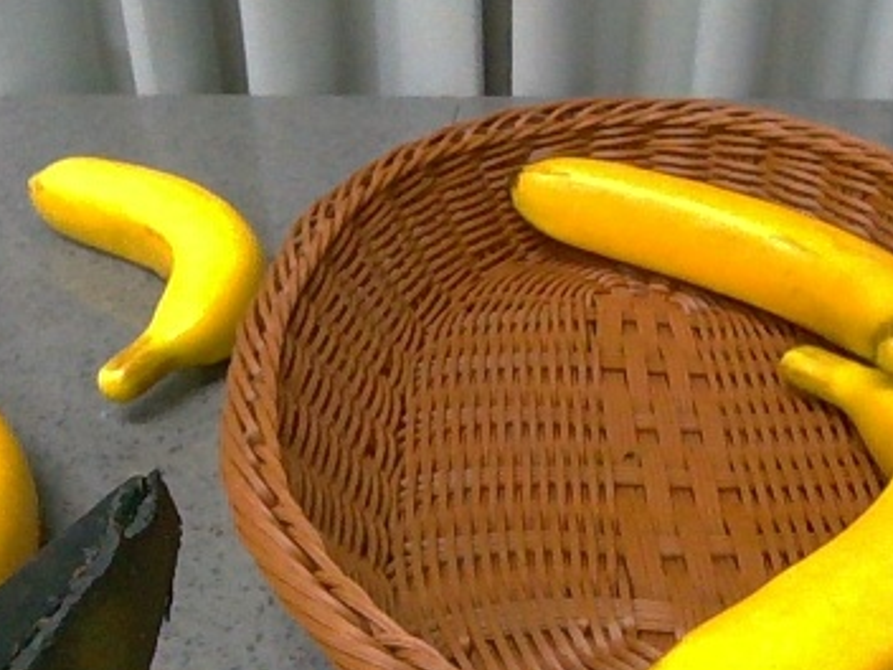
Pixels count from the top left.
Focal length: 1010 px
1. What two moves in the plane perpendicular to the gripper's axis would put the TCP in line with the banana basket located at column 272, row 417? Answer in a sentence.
Shift 6.1 cm to the left and 9.5 cm down.
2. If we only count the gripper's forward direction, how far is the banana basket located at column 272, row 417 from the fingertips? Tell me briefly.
13.3 cm ahead.
